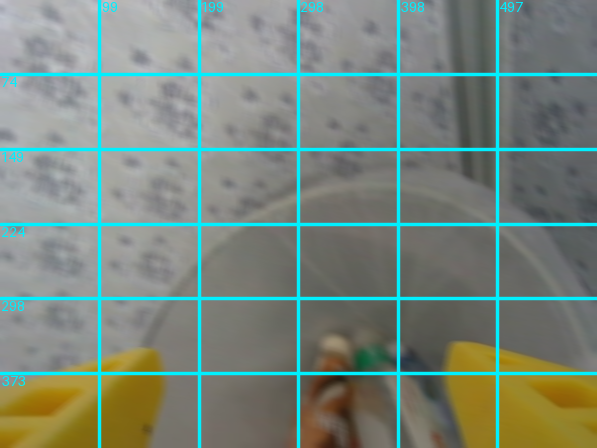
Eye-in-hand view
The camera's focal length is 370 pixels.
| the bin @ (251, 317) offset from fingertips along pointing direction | 187 millimetres |
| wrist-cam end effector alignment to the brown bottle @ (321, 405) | 20 millimetres right, then 218 millimetres down |
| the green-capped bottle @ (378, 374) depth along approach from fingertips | 183 millimetres |
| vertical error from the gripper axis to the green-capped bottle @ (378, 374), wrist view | 206 millimetres down |
